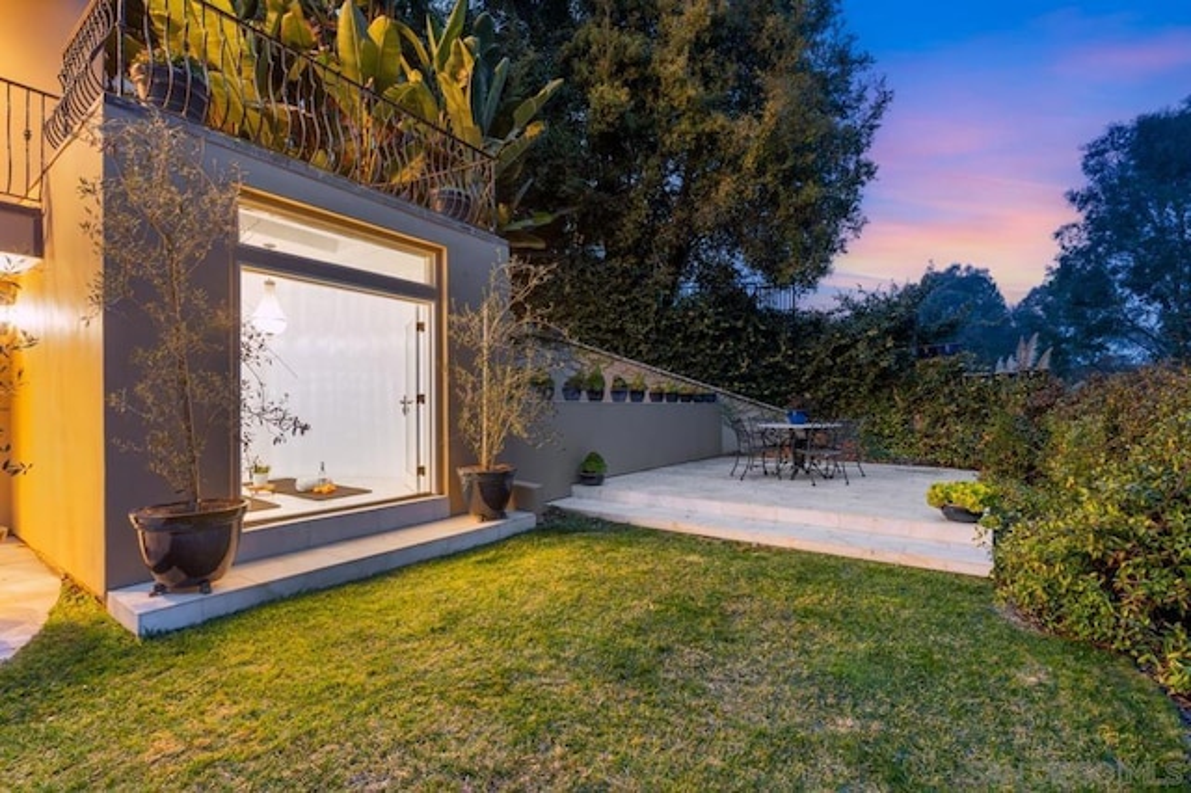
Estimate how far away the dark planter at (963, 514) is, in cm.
559.4
